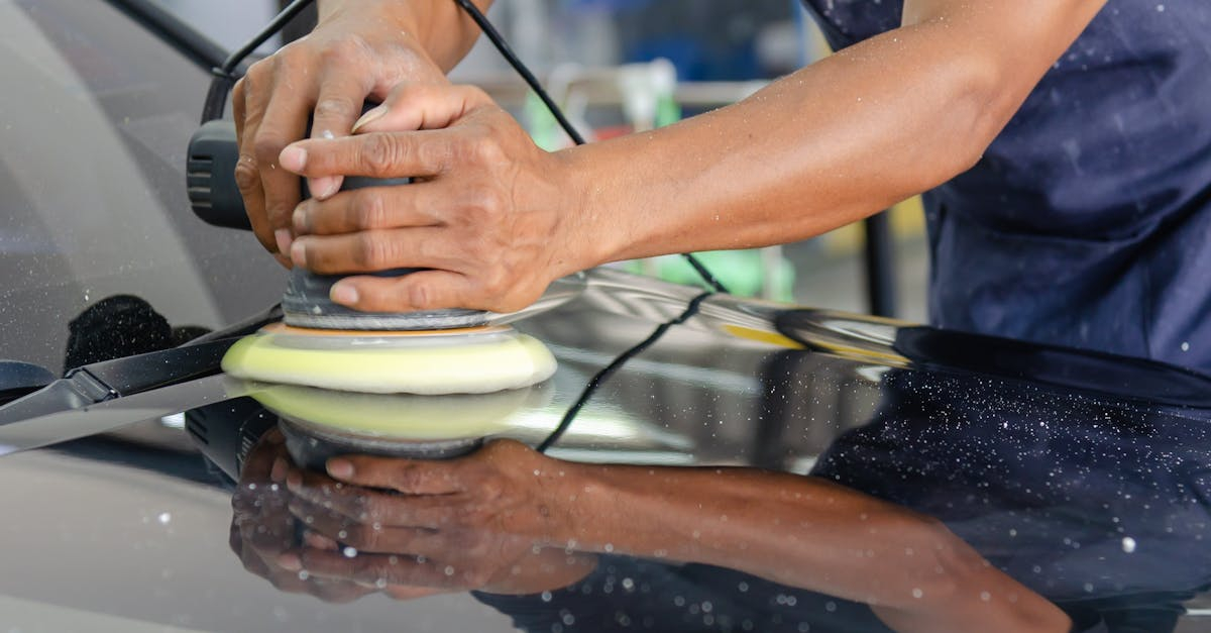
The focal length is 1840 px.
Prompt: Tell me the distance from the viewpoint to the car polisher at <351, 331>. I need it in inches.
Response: roughly 36.8 inches

